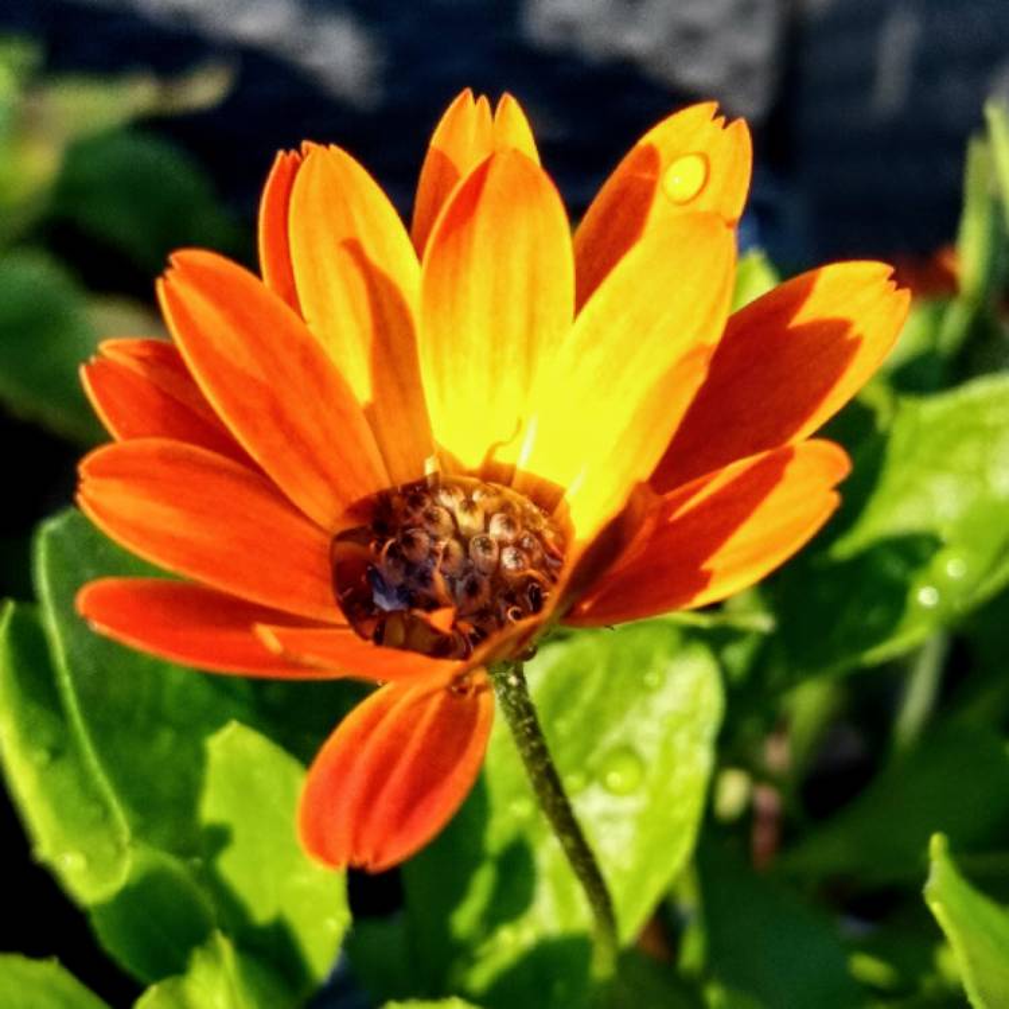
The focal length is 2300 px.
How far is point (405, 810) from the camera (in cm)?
12.2
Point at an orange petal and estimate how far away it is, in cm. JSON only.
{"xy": [361, 297], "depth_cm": 13.9}
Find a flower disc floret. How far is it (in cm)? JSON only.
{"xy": [445, 565], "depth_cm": 15.5}
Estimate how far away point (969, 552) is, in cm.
17.5
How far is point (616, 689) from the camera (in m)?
0.164
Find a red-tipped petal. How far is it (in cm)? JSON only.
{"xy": [720, 533], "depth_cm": 12.6}
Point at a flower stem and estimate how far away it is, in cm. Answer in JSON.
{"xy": [558, 810], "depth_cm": 13.7}
